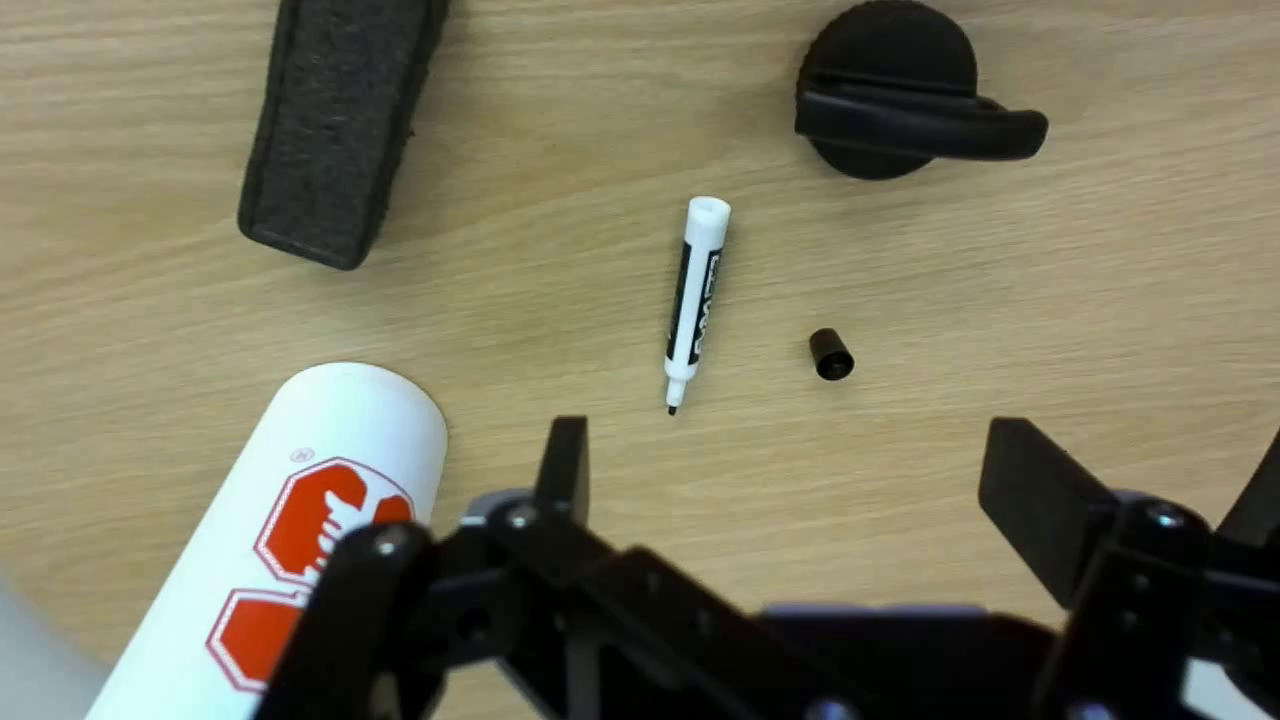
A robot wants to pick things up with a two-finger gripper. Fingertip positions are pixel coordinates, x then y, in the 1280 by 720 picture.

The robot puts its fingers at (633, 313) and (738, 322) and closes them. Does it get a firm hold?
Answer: Yes

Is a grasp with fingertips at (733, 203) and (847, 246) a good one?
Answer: No

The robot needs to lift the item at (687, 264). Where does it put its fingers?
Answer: [[649, 308], [724, 315]]

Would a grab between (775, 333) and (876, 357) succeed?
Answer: Yes

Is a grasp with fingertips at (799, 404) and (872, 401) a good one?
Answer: No

